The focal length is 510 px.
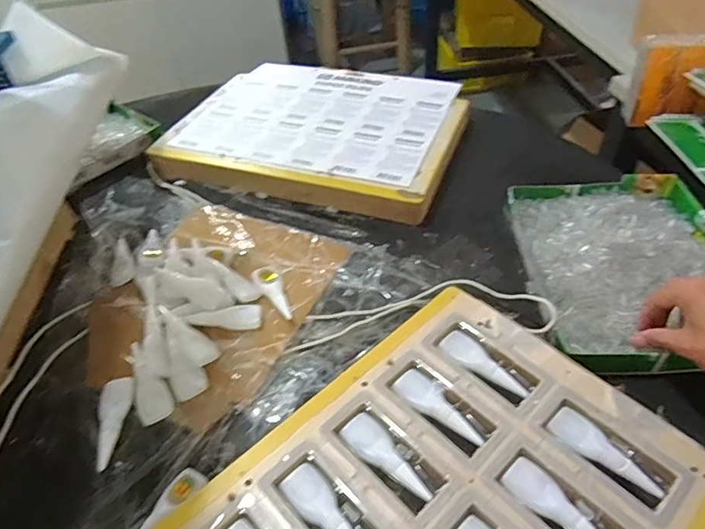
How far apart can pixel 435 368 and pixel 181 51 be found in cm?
238.5

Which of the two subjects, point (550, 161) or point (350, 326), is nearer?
point (350, 326)

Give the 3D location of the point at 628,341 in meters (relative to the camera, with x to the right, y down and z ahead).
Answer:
(0.257, 0.071, 0.482)

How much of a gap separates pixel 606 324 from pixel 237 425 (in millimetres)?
365

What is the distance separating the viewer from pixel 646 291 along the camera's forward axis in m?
0.536

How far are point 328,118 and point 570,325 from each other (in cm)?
46.2

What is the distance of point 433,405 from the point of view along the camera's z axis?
0.433 m

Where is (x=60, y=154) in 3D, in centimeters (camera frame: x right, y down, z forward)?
(-30.9, -11.6, 53.5)

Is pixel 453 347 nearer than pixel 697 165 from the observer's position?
Yes

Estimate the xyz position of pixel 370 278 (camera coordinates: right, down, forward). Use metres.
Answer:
(0.020, 0.016, 0.585)

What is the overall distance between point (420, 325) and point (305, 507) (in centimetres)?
19.4

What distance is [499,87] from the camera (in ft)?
8.021

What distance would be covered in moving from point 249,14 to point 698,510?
2.388 metres

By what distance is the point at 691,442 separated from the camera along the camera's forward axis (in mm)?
399

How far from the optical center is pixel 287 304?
543 millimetres

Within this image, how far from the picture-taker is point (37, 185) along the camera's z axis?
1.585 feet

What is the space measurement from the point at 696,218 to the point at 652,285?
0.385 ft

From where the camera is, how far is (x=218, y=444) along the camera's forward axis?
455 mm

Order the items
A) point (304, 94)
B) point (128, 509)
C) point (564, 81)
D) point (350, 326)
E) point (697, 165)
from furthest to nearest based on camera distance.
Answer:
point (564, 81) > point (304, 94) > point (697, 165) > point (350, 326) > point (128, 509)

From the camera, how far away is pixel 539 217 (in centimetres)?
62.5

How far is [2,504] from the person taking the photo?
0.427m

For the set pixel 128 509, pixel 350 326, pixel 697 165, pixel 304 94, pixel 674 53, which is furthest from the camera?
pixel 304 94
